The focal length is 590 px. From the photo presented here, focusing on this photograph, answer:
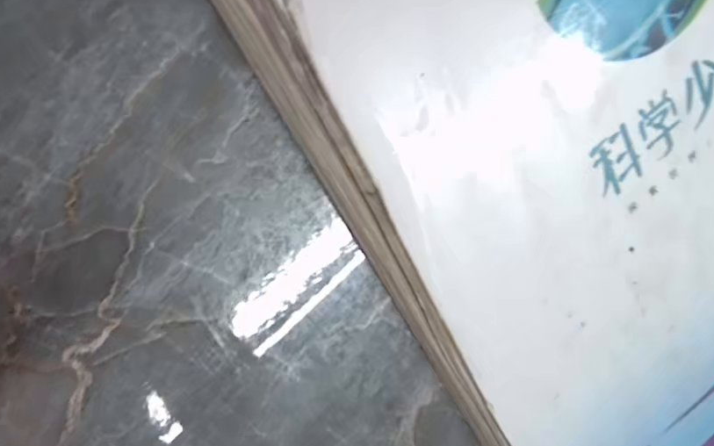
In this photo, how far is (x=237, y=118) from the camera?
13.1 cm

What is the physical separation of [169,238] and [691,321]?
17.3 centimetres

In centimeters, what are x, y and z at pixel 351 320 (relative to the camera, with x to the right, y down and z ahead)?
(-0.3, 2.3, 15.9)

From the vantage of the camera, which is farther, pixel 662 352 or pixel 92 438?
pixel 662 352

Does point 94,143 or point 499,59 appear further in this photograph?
point 499,59

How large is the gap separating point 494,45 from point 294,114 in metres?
0.053

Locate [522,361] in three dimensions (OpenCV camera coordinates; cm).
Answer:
(4.6, 3.6, 18.4)

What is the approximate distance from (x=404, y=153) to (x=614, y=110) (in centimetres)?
6.6

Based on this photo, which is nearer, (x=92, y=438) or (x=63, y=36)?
(x=63, y=36)

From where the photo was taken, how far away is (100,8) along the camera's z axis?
111 millimetres

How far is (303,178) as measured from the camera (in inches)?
5.61

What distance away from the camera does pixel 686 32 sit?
0.178 metres

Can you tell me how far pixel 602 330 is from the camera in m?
0.197

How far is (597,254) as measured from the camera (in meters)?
0.187

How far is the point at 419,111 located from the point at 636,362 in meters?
0.115

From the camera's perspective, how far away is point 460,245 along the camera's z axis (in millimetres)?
162

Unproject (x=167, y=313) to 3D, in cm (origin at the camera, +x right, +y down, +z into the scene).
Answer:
(-4.5, 2.0, 13.5)

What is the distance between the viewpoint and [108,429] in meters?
0.135

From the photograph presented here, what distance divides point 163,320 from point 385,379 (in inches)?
2.56

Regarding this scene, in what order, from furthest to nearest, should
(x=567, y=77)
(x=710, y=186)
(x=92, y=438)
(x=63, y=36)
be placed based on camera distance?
(x=710, y=186)
(x=567, y=77)
(x=92, y=438)
(x=63, y=36)

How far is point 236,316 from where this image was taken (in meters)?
0.143

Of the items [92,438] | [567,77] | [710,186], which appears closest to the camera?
[92,438]
